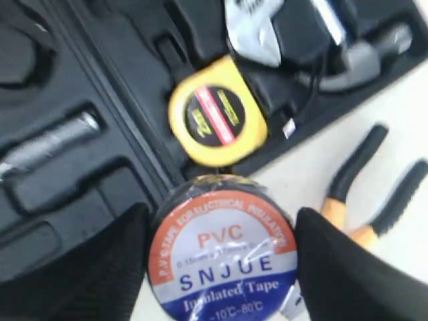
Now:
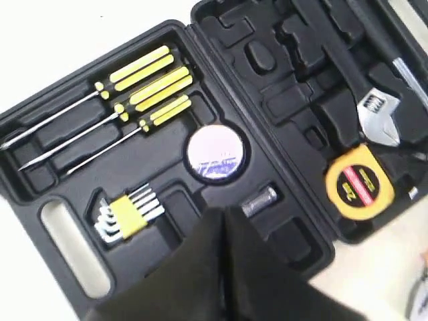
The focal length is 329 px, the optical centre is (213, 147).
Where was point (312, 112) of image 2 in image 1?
[166, 11]
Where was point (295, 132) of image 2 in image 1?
[128, 30]
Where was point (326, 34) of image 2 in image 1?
out of view
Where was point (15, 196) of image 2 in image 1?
out of view
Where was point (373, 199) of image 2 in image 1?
[235, 136]
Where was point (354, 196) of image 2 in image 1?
[208, 131]
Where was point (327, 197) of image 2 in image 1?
[169, 130]
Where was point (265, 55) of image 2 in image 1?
out of view
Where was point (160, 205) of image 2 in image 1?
out of view
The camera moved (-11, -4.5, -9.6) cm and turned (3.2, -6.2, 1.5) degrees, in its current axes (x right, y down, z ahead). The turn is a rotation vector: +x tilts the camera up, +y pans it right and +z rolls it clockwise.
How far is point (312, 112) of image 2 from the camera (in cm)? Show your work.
In image 1: (166, 11)
Lens distortion: small
Corrected for the turn = (166, 11) rotated by (-3.2, 6.2, -1.5) degrees = (199, 34)
Disparity in x = 199 - 312 = -113 px
Pixels from centre = 199 - 213 = -14 px
Depth = (focal length × move right - pixels from centre × move ahead) / disparity = (329 × (-11) - (-14) × (-9.6)) / (-113) = (-3619 - 134.4) / (-113) = -3753.4 / (-113) = 33.2 cm
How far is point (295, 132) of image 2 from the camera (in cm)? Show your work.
In image 1: (128, 30)
Lens distortion: small
Corrected for the turn = (128, 30) rotated by (-3.2, 6.2, -1.5) degrees = (164, 54)
Disparity in x = 164 - 295 = -131 px
Pixels from centre = 164 - 213 = -49 px
Depth = (focal length × move right - pixels from centre × move ahead) / disparity = (329 × (-11) - (-49) × (-9.6)) / (-131) = (-3619 - 470.4) / (-131) = -4089.4 / (-131) = 31.2 cm
